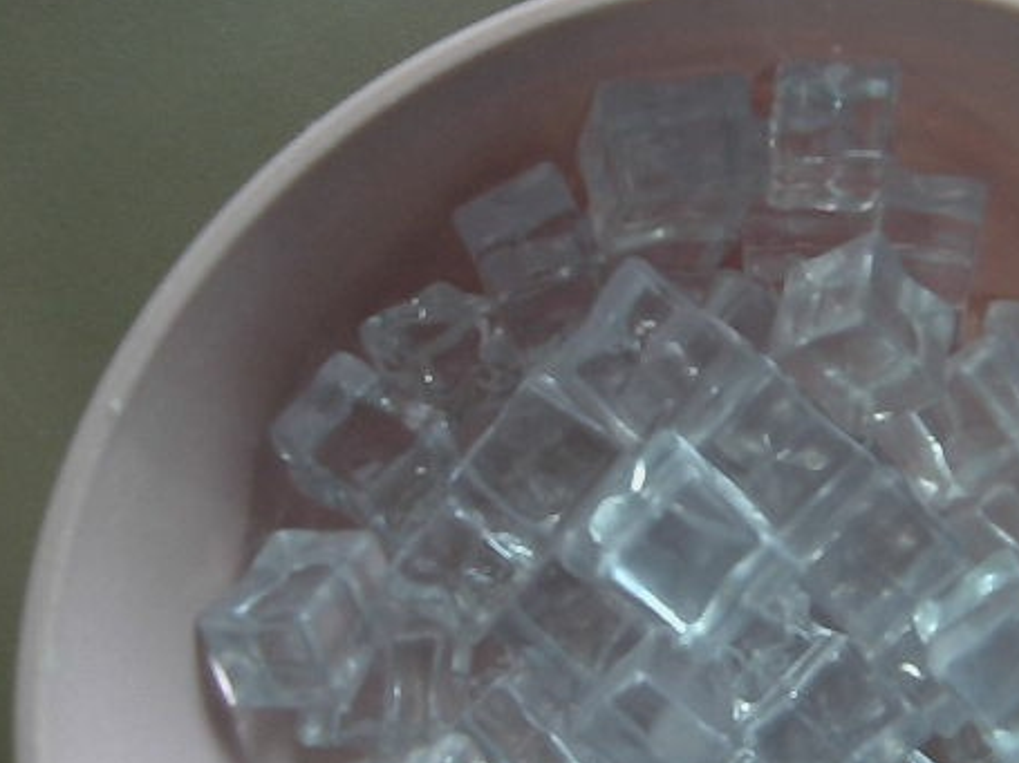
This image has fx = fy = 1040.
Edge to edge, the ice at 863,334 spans 3.2 cm.
